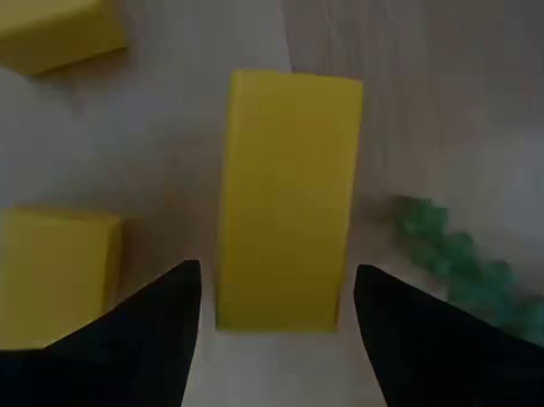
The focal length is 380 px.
Measured across, the yellow block at <293, 111> comes to 1.1in.
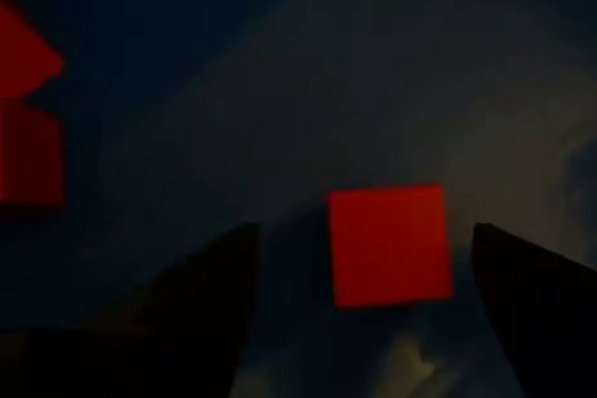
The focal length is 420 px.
Measured across, the red block at <389, 240> comes to 1.1in.
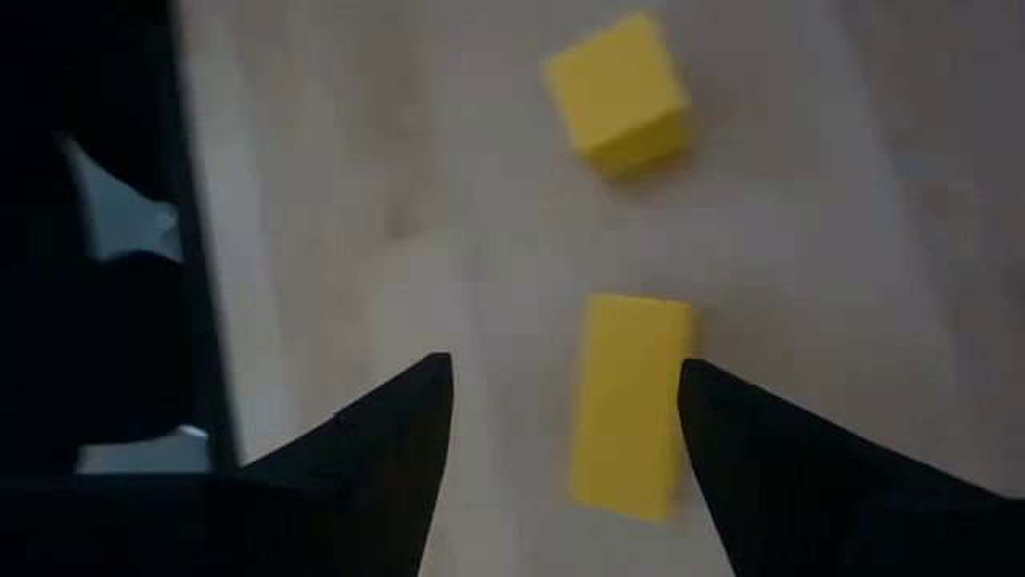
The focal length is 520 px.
Measured across, the small yellow block at <620, 96> comes to 1.2in.
